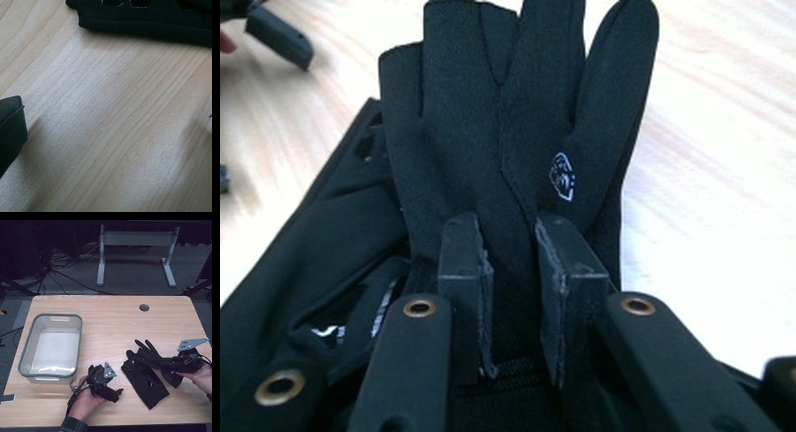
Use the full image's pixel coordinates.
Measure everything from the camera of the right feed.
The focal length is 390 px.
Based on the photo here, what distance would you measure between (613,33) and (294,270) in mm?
148

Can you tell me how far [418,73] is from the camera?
11.8 centimetres

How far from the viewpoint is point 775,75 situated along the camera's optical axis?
20.9 centimetres

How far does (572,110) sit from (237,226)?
177mm

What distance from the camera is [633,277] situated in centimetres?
16.4

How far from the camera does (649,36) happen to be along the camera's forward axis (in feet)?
0.36

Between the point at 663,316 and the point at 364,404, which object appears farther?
the point at 663,316

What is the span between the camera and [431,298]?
7.1cm

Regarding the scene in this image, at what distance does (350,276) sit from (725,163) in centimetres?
17.4

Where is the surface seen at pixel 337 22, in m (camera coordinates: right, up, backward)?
(-0.118, 0.135, -0.261)

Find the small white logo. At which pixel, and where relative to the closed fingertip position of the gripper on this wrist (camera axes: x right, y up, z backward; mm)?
[564, 177], offset (17, 18, -2)

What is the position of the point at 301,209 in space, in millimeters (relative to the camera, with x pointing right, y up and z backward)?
(-100, 3, -181)

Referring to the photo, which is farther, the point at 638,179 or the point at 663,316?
the point at 638,179

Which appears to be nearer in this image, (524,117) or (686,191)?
(524,117)

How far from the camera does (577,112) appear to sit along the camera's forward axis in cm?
11.5

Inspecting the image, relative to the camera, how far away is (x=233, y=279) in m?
0.17

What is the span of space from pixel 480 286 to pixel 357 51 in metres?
0.23

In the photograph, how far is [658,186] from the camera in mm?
183
